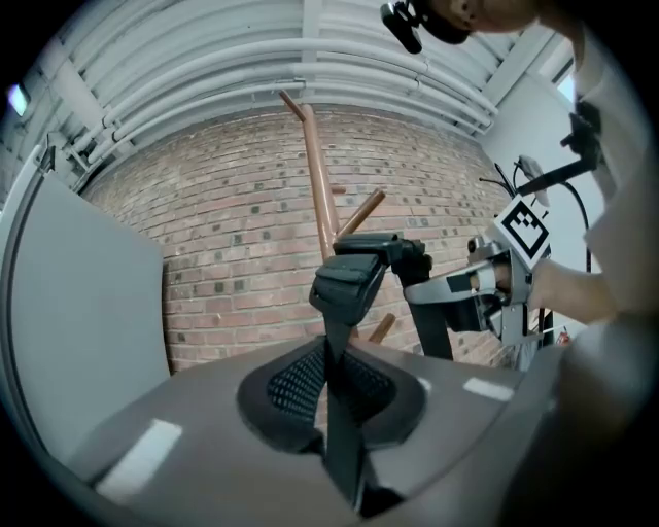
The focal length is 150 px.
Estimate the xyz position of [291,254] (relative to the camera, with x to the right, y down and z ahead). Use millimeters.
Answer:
(-134, -29, 547)

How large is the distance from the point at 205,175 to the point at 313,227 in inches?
24.67

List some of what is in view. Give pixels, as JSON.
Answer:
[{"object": "strap", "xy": [345, 411]}]

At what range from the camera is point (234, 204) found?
1.851 ft

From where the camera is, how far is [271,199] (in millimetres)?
587

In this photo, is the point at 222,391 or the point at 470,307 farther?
the point at 470,307

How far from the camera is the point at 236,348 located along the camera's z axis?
0.449 m

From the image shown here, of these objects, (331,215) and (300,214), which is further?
(300,214)

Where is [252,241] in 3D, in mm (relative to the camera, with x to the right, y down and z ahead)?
(-285, -80, 540)

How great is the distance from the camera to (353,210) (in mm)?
616

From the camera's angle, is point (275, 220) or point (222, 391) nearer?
point (222, 391)

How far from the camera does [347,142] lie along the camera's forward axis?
28.32 inches

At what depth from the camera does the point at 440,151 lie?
84.5cm

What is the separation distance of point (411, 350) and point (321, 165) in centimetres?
67.1

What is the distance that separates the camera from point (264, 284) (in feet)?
1.678

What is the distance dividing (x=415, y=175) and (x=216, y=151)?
3.608ft

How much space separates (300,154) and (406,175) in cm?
55.8

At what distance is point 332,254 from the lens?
0.210 m
